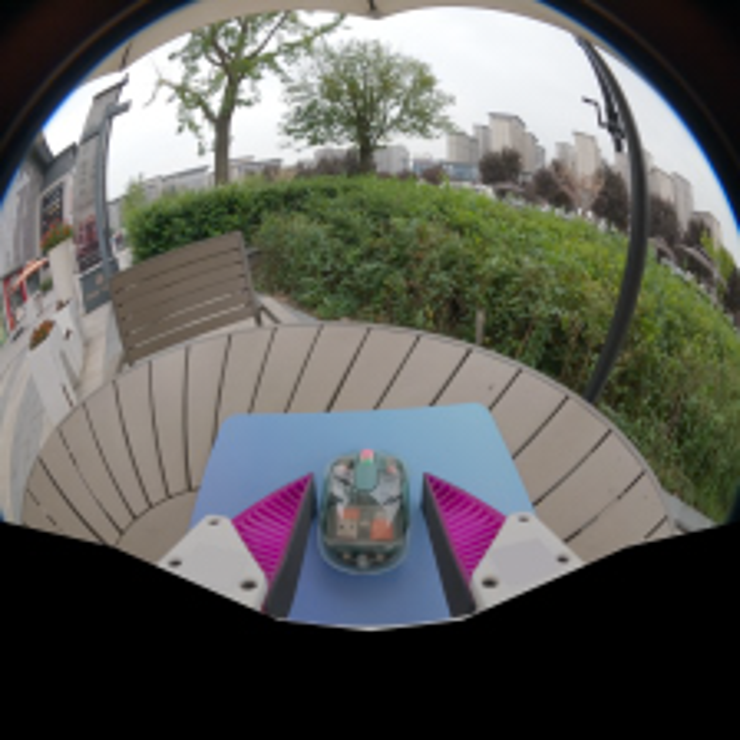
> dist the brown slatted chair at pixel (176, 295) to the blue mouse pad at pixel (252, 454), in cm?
Looks like 73.4 centimeters.
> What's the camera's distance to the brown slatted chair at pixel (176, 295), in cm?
It's 70.1 centimeters away.
